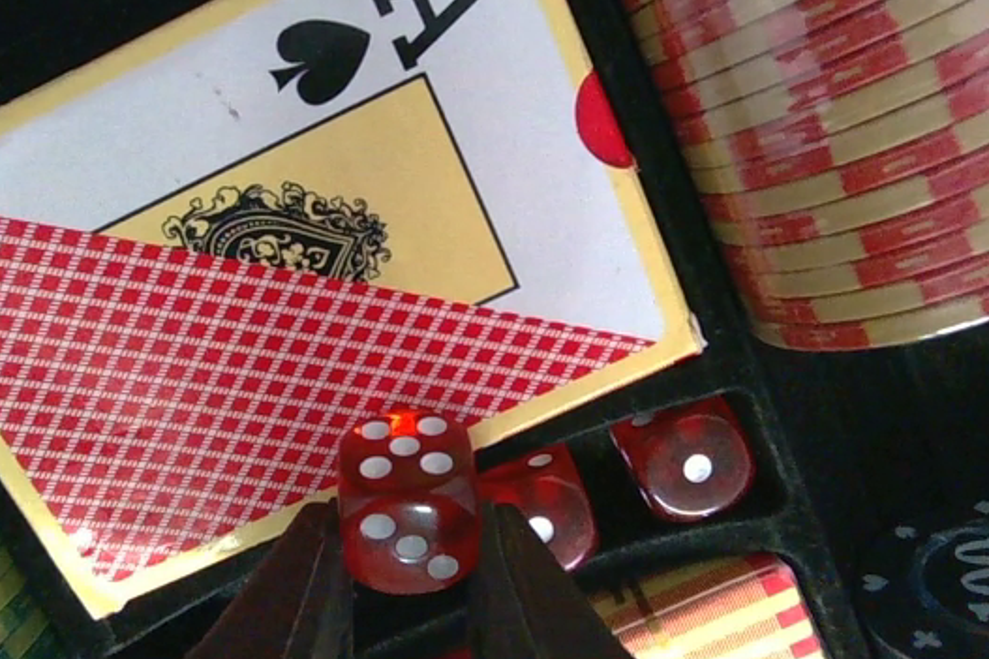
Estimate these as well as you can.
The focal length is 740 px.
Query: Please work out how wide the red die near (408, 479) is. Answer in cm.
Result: 1.6 cm
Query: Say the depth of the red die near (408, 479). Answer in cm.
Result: 8.5 cm
